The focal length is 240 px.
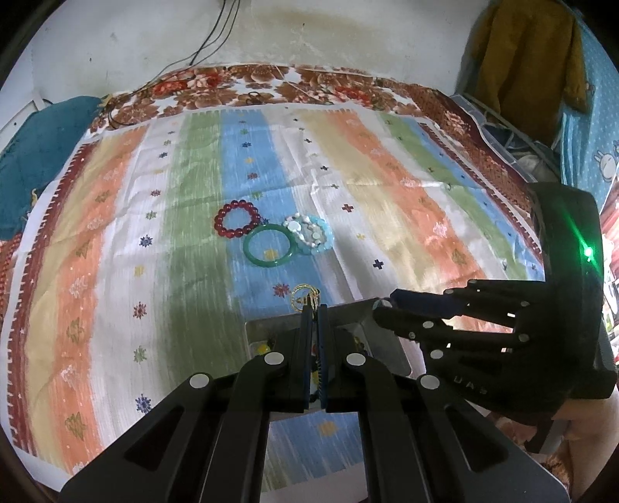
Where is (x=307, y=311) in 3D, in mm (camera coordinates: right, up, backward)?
(-3, -27, -115)

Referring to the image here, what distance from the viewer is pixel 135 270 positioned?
0.855 ft

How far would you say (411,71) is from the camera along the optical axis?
2.743ft

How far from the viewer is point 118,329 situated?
0.21 m

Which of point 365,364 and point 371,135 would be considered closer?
point 365,364

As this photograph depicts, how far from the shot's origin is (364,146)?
21.81 inches

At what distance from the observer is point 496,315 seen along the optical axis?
5.05 inches

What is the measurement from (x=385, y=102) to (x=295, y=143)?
540mm

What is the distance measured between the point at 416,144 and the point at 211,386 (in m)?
0.78

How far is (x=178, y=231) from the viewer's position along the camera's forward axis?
0.32 meters

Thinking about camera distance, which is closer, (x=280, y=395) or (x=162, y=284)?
(x=280, y=395)

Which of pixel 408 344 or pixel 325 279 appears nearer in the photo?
pixel 408 344

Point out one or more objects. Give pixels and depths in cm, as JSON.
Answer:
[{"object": "open metal tin", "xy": [267, 325], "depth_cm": 21.7}]

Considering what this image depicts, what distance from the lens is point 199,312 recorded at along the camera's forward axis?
9.95 inches

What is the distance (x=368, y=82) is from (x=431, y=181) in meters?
0.63

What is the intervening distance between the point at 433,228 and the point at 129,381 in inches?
21.05

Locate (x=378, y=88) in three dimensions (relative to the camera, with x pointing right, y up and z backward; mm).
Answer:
(273, 707, -800)

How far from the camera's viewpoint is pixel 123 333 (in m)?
0.21
